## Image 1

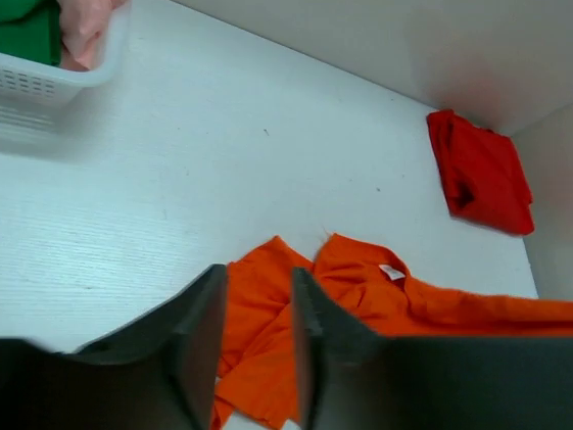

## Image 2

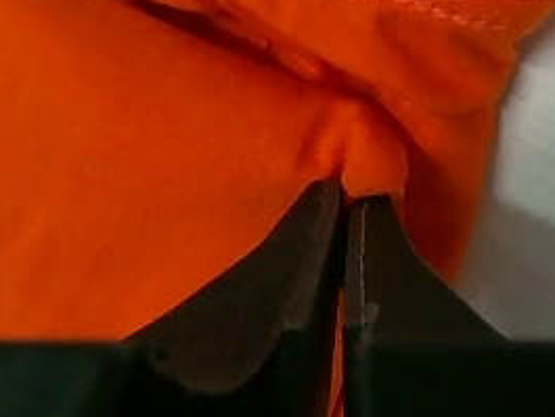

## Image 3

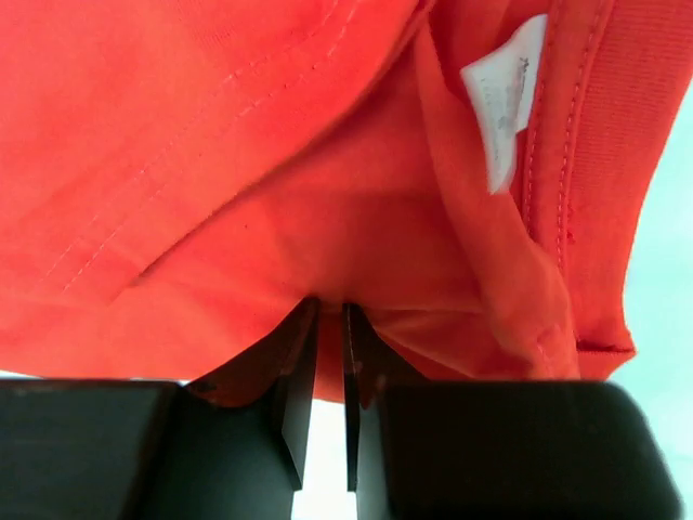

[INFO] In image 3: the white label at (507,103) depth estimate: 0.093 m
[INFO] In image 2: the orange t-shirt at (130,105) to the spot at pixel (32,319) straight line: 0.062 m
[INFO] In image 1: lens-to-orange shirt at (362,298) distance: 0.534 m
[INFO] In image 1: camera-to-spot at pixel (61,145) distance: 0.406 m
